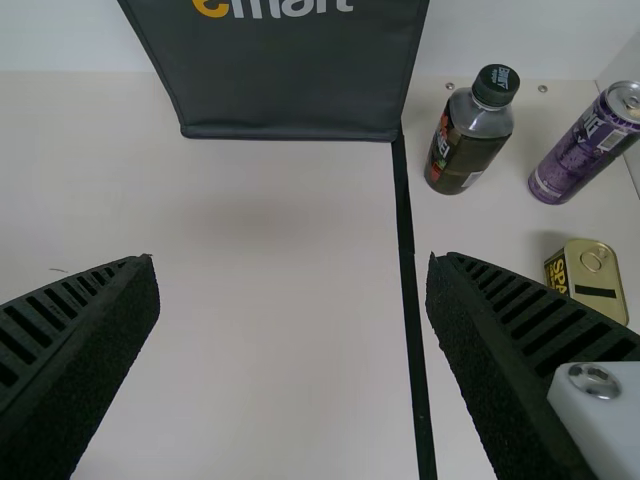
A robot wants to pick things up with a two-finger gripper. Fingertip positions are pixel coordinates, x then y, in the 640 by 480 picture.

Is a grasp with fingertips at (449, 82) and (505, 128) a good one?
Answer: Yes

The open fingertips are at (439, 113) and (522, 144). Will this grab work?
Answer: No

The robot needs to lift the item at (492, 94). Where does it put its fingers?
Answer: [[444, 96], [528, 120]]

